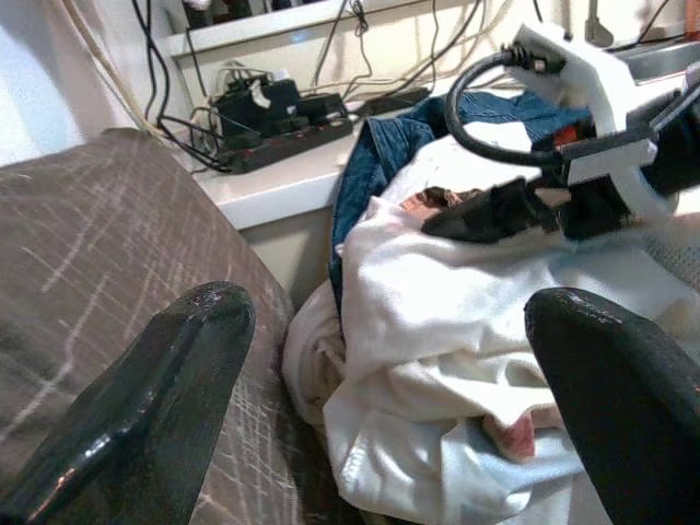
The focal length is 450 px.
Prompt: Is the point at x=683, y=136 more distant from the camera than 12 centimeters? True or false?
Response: true

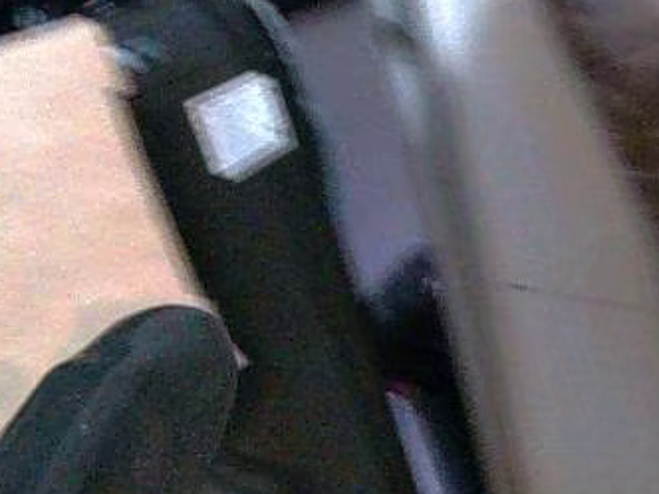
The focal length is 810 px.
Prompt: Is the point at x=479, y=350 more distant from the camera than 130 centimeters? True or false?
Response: false

